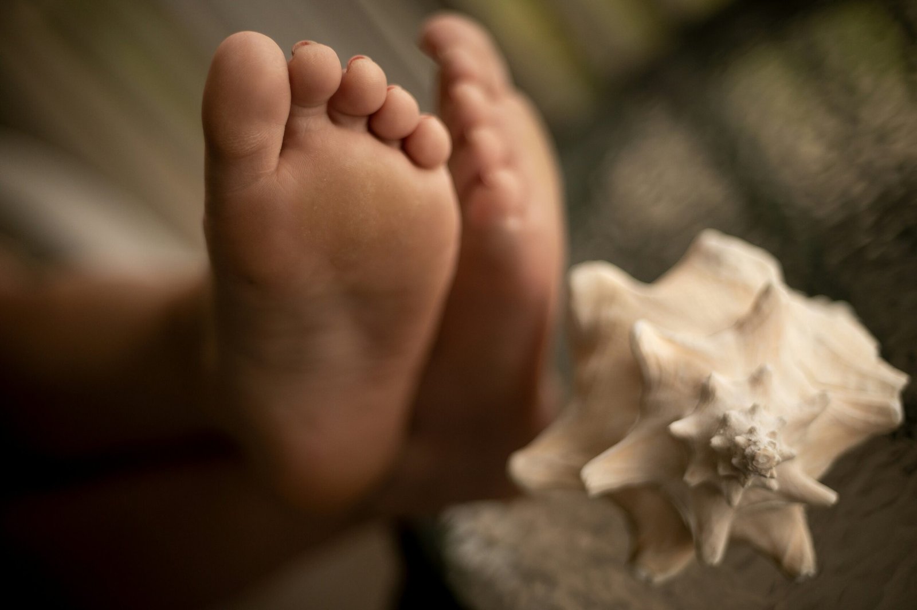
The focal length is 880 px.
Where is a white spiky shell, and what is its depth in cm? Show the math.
Location: (710, 406)
Endpoints: (512, 456), (902, 374)
Apparent size = √((902 - 512)² + (456 - 374)²) = 399 px
Physical size ≈ 13.0 cm
Distance = focal length × physical size / apparent size = 880 × 13.0 / 399 = 28.7 cm
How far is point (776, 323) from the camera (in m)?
0.286
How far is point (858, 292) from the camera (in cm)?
36.5
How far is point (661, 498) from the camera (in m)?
0.291
